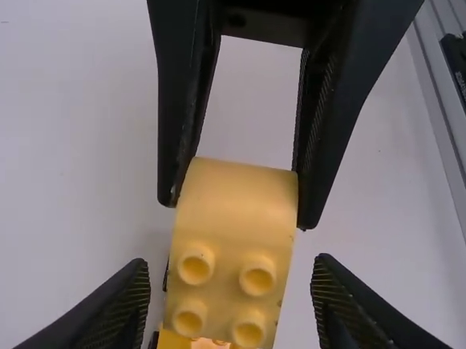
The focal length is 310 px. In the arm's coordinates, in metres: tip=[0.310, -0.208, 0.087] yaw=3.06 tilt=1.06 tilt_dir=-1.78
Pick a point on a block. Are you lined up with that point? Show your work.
Block: at (232, 246)
Going straight down, the gripper lands at: (232, 273)
Gap right in the image: about -0.005 m
Gap up in the image: about 0.002 m
Image right, in the arm's axes = (cos(yaw), sin(yaw)) = (cos(3.06), sin(3.06)) = (-0.997, 0.082)
Image up, in the arm's axes = (-sin(yaw), cos(yaw)) = (-0.082, -0.997)
Move = gap right * image right + gap up * image up = -0.005 * (-0.997, 0.082) + 0.002 * (-0.082, -0.997) = (0.005, -0.002) m
Goal = tip + move = (0.310, -0.208) + (0.005, -0.002) = (0.315, -0.210) m
Distance to move = sqrt(0.005^2 + (-0.002)^2) = 0.005 m
Lined up (within 0.02 m)? 0.005 < 0.02, so yes
